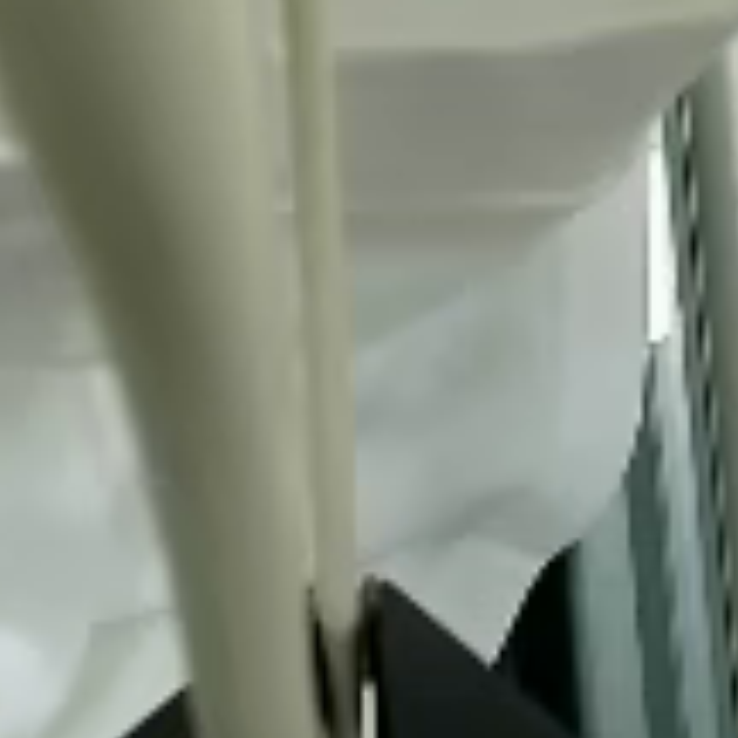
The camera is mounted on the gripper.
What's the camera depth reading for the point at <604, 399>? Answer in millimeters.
approx. 316mm
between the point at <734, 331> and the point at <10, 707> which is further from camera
the point at <734, 331>
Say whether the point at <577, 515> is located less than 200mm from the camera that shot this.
no
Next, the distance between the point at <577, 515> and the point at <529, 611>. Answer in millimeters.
approx. 25mm
